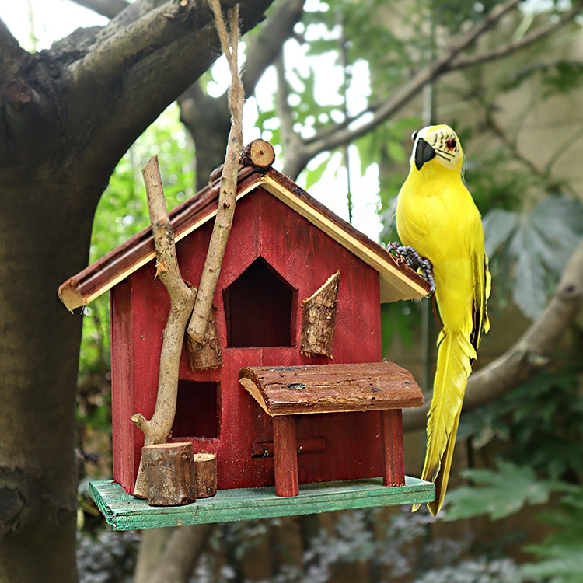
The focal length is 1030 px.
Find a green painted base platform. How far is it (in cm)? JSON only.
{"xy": [255, 501], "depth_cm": 61.8}
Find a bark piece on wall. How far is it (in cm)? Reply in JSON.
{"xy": [319, 319], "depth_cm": 68.7}
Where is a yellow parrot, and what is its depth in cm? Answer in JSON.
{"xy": [455, 281], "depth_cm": 69.9}
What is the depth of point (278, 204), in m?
0.69
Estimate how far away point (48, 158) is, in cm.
71.6
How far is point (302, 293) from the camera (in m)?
0.69
